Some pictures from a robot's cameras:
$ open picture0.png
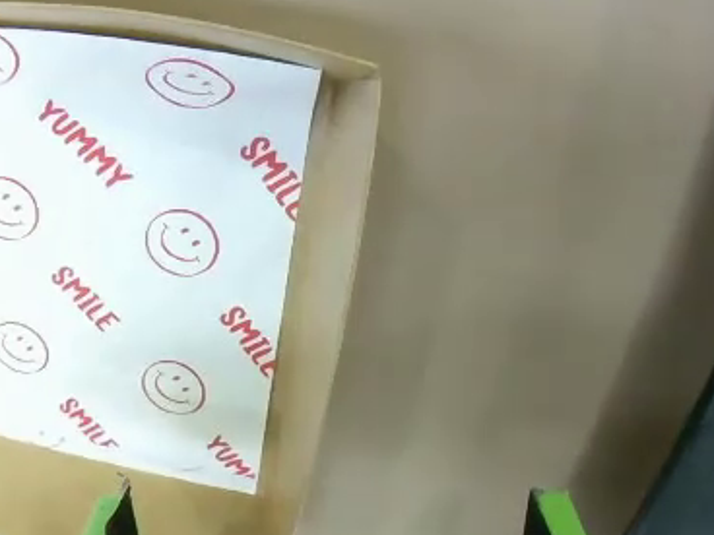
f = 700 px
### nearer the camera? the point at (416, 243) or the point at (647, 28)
point at (647, 28)

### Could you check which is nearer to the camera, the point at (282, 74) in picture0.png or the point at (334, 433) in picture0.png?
point at (282, 74) in picture0.png

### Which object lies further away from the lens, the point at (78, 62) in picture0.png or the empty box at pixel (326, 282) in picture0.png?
empty box at pixel (326, 282) in picture0.png

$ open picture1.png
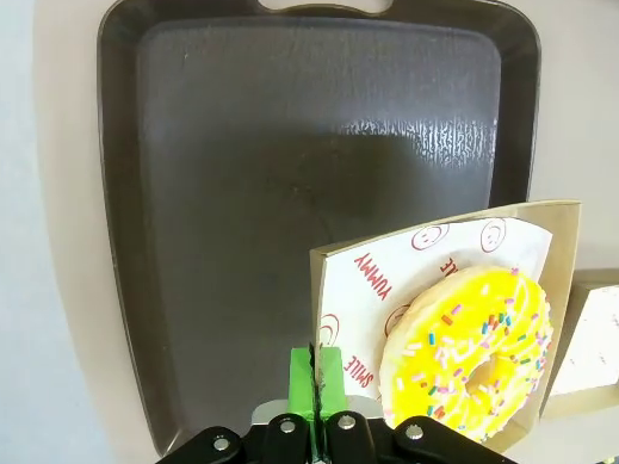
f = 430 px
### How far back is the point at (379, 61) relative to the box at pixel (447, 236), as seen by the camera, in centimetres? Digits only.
11.8

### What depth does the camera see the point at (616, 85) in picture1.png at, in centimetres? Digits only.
27.5

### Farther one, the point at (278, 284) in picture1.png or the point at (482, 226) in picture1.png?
point at (278, 284) in picture1.png

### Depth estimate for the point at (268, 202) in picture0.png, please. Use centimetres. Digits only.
15.7

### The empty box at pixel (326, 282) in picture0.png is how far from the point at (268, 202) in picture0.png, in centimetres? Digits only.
2.3

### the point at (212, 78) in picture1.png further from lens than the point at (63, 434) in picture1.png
No.

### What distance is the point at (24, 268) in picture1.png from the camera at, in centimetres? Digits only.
118.2

